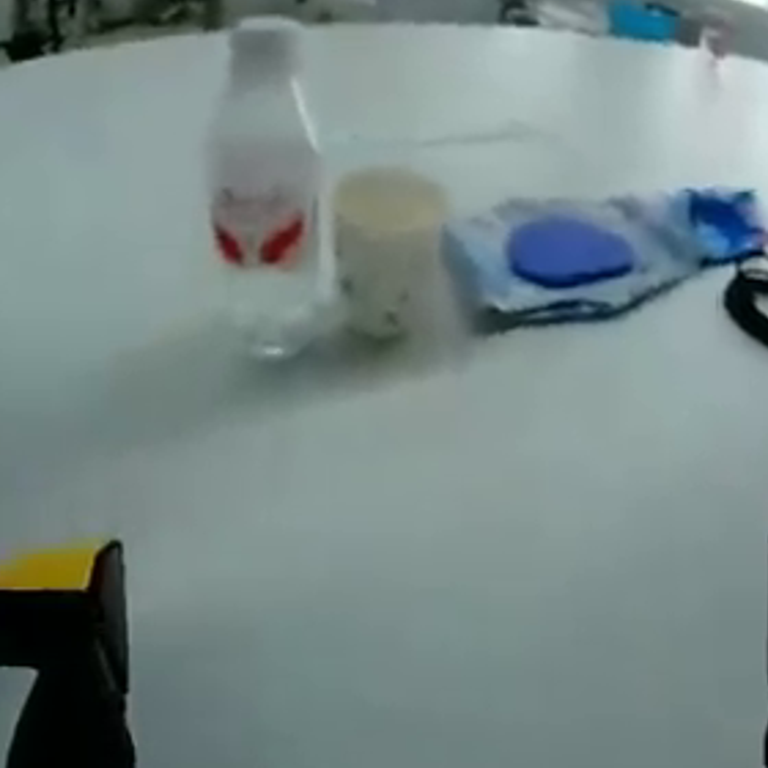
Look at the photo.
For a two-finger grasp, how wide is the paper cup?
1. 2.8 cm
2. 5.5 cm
2. 5.5 cm
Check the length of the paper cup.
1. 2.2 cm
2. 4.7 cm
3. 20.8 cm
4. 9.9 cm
4. 9.9 cm
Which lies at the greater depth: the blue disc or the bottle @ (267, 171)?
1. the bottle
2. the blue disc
2. the blue disc
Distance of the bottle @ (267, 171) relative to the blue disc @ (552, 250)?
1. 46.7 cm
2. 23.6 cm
2. 23.6 cm
